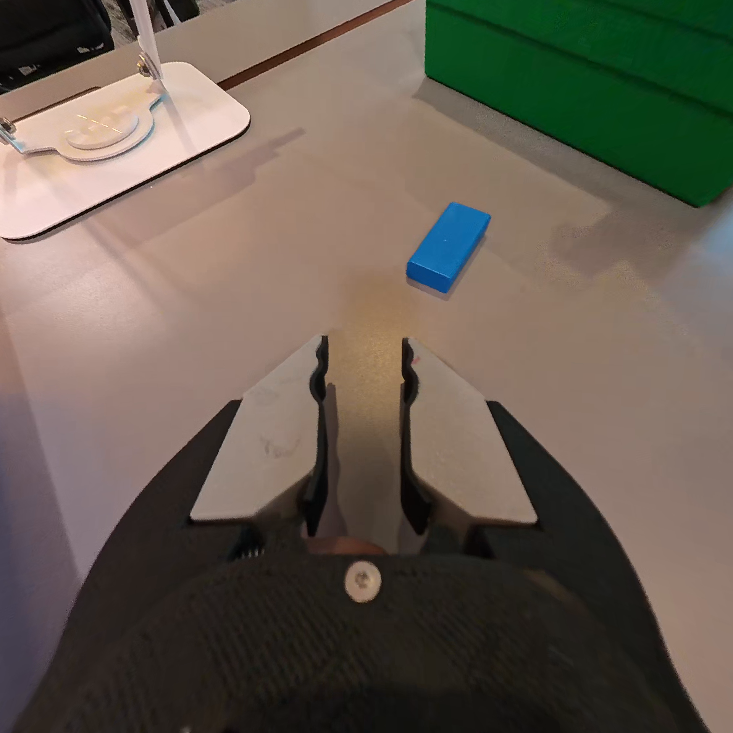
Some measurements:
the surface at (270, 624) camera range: 4.5 centimeters
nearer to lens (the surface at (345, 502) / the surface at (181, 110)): the surface at (345, 502)
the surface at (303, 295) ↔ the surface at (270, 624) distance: 18.0 centimeters
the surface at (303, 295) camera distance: 20.2 centimeters
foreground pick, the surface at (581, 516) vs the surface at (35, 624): the surface at (581, 516)
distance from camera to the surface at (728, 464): 14.8 centimeters
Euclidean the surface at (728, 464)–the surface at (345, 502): 18.5 centimeters
